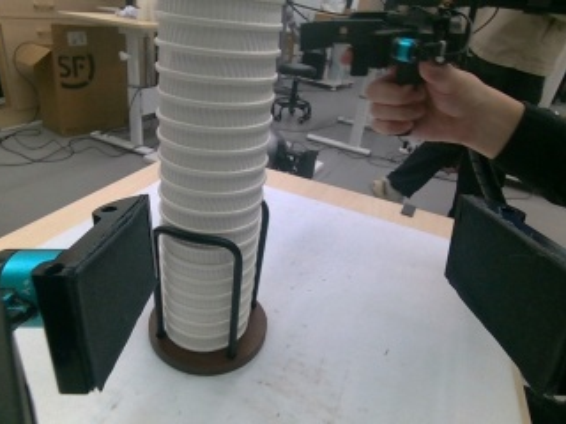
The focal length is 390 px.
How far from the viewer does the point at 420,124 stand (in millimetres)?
380

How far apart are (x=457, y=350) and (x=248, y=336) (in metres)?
0.20

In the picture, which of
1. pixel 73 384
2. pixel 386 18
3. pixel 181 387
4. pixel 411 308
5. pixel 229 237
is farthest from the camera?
pixel 411 308

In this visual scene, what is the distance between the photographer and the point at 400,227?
1.938 feet

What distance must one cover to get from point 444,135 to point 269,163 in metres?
1.78

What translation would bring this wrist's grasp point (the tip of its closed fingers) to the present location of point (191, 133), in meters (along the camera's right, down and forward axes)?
(-0.061, -0.056, 0.122)

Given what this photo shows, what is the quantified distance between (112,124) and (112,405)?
8.738ft

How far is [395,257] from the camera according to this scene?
1.689ft

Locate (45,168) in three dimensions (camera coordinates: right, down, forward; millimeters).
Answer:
(-1267, -231, 1981)

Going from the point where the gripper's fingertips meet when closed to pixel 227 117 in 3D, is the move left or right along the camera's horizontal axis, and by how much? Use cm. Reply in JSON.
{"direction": "left", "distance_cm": 3.9}

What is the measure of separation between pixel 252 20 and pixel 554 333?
0.673ft

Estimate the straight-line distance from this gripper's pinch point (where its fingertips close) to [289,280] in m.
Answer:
0.34

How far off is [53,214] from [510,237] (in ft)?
1.83

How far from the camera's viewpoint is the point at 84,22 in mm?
2208

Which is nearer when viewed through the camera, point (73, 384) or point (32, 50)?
point (73, 384)

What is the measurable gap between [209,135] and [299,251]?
11.24 inches

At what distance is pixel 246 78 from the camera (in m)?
0.23

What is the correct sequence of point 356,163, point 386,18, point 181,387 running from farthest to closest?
point 356,163, point 386,18, point 181,387

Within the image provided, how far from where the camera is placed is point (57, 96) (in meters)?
2.28

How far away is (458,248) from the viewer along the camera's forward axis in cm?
10.1

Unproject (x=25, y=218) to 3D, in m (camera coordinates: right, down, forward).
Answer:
(-1.087, 0.026, 1.567)

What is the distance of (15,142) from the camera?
223.4 cm

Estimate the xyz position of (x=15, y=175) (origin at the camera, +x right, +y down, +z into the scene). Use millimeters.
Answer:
(-1357, -184, 1875)

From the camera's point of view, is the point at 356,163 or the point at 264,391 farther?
the point at 356,163

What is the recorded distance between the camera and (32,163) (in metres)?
2.02

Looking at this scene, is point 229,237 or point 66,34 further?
point 66,34

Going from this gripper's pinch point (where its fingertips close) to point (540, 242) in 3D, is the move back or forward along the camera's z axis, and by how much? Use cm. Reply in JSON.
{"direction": "back", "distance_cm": 3.7}
